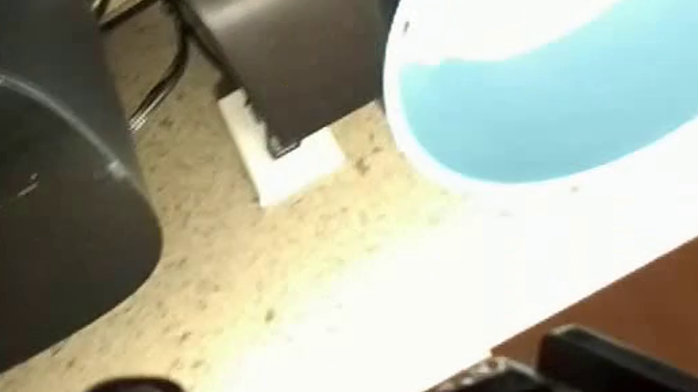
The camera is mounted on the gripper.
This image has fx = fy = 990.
Identify the one closer to the camera: the surface at (286, 192) or the surface at (106, 130).
Answer: the surface at (106, 130)
Identify the one closer to the camera: the surface at (206, 231) or the surface at (68, 227).
Answer: the surface at (68, 227)
How far into the scene is the surface at (272, 227), counting from the camera? No need to be exact.
Answer: 81 centimeters
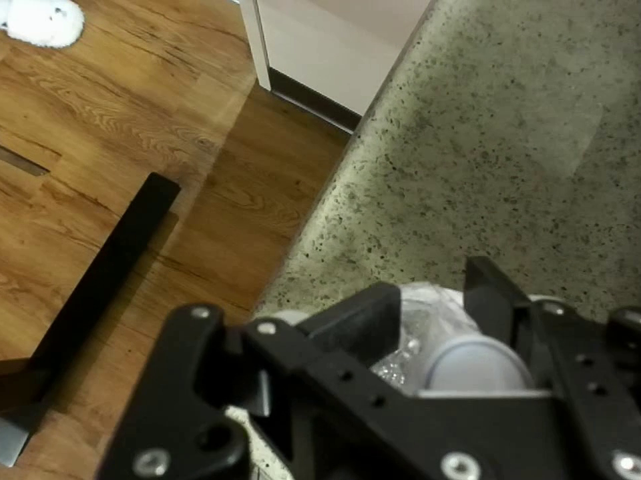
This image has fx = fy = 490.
Identify the one closer to the camera: the bench located at (512, 153) or the surface at (199, 247).
Answer: the bench located at (512, 153)
Identify the one closer to the camera: the surface at (301, 179) or the surface at (606, 41).
Answer: the surface at (606, 41)
How far into the scene is the surface at (287, 357), counting from the camera? No need to be exact.
Answer: 11 centimeters
